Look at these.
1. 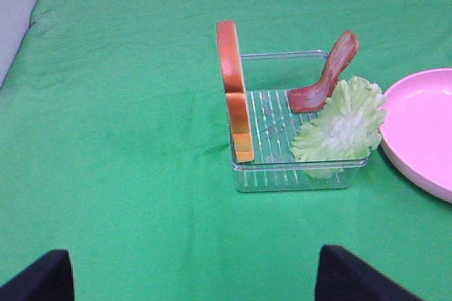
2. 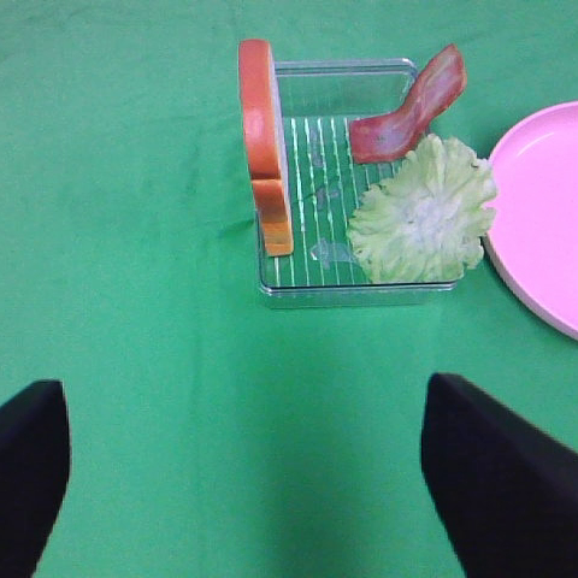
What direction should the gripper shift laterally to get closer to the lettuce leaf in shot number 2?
right
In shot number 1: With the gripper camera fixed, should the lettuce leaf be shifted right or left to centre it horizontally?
left
